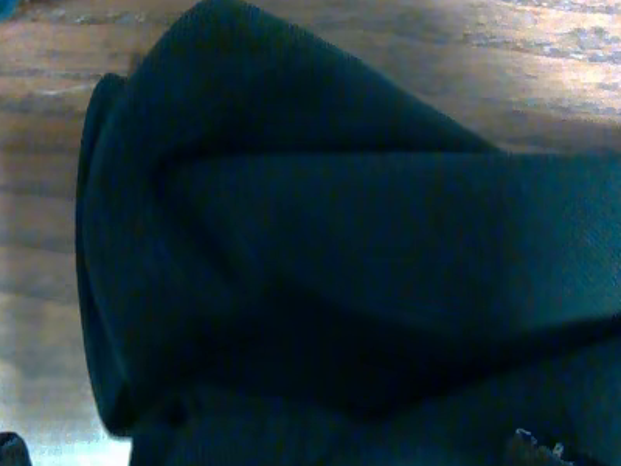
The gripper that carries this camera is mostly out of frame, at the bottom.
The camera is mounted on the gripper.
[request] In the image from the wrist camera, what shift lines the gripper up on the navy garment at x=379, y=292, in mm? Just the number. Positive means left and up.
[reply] -27, +17
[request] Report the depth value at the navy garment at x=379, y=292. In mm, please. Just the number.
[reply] 119
